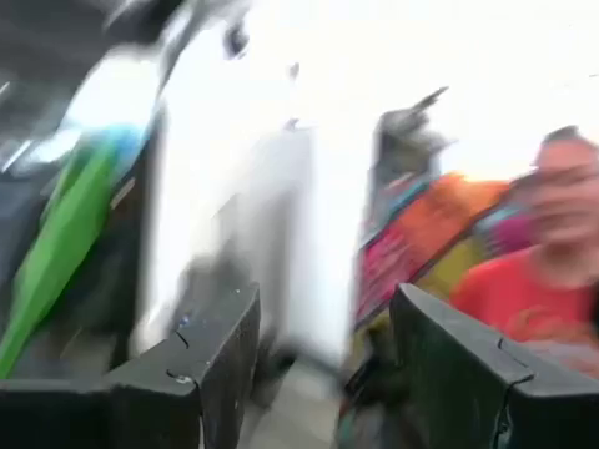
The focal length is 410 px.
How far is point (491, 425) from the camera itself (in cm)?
6.3

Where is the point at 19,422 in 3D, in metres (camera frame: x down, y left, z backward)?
(0.017, 0.024, -0.034)

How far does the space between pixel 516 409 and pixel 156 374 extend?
0.052m

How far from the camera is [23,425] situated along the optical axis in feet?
0.114

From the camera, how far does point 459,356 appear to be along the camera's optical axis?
7.2 centimetres

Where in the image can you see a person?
(564,251)

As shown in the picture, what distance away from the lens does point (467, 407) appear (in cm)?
7.0

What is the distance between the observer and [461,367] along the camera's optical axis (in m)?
0.071

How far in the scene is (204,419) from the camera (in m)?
0.053

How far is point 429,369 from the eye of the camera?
0.274ft

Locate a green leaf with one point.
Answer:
(66,251)

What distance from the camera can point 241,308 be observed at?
0.086m

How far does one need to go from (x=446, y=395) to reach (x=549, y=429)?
0.090ft

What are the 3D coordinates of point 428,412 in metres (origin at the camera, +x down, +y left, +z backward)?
(0.039, -0.027, -0.084)
